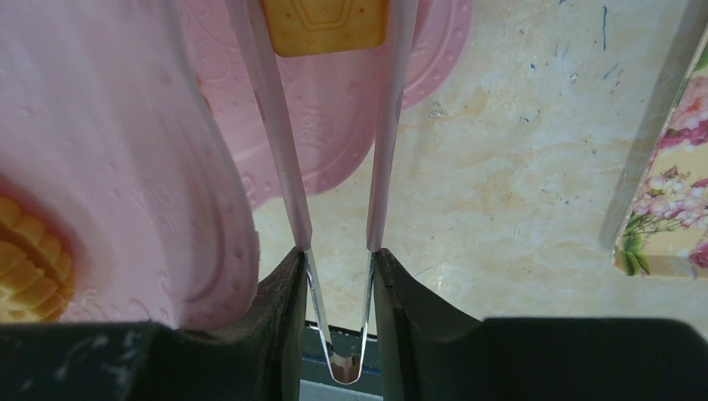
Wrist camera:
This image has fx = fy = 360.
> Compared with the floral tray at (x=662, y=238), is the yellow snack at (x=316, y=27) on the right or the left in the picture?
Left.
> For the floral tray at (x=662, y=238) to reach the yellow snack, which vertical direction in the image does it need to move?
Up.
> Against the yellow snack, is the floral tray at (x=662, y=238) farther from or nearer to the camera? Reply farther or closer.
Farther.
